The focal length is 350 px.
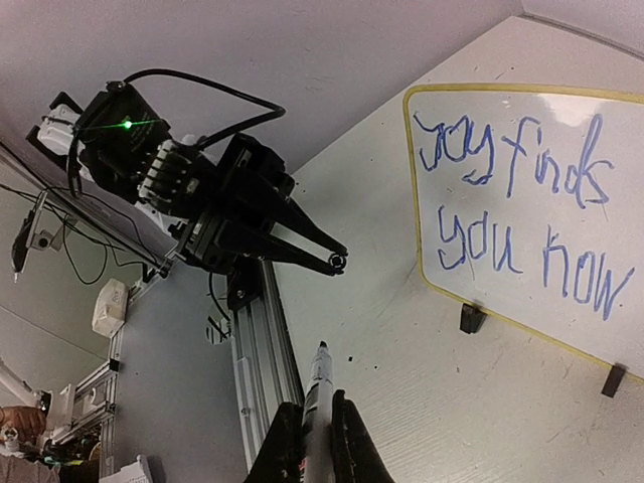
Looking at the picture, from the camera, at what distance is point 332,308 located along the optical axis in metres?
0.466

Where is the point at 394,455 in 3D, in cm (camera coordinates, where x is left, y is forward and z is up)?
(-8.4, 30.8, -22.0)

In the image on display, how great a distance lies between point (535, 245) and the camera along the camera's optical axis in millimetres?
241

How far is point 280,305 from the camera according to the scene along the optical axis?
20.89 inches

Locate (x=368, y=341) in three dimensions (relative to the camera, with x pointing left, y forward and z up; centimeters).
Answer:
(-6.6, 40.4, -11.9)

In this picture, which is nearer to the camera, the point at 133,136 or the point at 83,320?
the point at 133,136

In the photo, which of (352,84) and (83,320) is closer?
(352,84)

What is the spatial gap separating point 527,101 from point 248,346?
0.474 metres

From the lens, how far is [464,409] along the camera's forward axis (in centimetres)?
29.4

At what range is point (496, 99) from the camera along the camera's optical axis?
0.218m

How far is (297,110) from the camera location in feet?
2.140

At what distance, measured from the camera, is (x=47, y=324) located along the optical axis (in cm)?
135.7

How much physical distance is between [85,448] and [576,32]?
1.480 metres

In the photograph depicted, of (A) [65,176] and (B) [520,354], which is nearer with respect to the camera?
(B) [520,354]

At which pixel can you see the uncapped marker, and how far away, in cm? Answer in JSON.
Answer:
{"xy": [320, 388], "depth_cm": 11.0}

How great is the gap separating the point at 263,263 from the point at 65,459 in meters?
0.902

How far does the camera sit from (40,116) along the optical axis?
1.698 feet

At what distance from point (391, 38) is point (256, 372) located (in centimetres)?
63.9
